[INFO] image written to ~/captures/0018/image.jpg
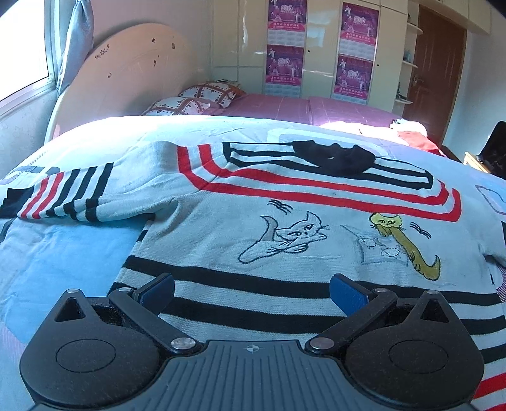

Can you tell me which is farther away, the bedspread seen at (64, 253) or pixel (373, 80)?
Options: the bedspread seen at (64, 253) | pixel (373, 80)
pixel (373, 80)
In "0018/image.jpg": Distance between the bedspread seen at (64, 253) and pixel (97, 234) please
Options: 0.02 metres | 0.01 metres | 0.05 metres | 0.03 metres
0.05 metres
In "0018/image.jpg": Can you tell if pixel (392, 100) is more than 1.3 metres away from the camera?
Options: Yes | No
Yes
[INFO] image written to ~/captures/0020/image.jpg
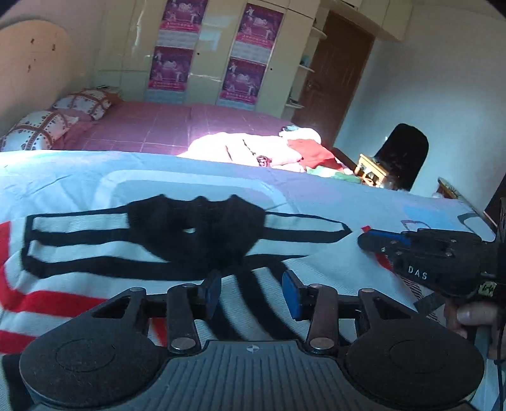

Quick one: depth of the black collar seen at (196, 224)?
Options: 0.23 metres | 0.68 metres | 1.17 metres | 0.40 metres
0.23 metres
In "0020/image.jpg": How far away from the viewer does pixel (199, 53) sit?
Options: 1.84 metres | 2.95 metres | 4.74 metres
1.84 metres
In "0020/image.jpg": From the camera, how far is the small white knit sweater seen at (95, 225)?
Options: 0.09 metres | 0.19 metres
0.19 metres
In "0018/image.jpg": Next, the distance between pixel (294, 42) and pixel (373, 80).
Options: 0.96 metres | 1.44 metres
0.96 metres
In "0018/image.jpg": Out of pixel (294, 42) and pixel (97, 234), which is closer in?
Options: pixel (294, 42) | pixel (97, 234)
pixel (97, 234)
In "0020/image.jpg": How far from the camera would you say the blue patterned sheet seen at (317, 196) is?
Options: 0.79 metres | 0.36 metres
0.36 metres
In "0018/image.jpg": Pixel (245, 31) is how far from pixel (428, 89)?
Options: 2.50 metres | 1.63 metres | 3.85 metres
2.50 metres
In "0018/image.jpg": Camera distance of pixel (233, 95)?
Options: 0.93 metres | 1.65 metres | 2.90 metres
1.65 metres
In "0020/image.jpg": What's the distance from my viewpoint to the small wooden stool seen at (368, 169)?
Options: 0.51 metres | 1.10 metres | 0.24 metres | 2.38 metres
2.38 metres
